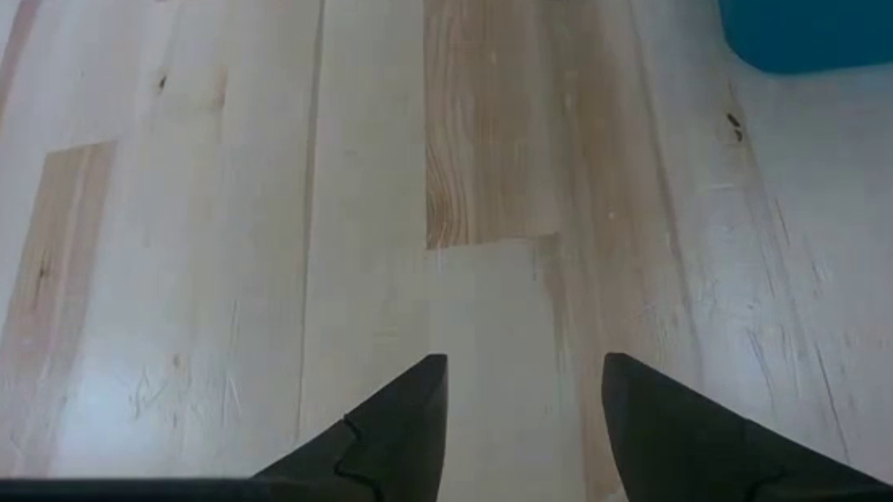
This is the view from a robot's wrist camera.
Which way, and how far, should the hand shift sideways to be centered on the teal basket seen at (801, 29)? 8.1 centimetres right
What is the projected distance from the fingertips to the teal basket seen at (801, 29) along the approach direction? 7.0 centimetres
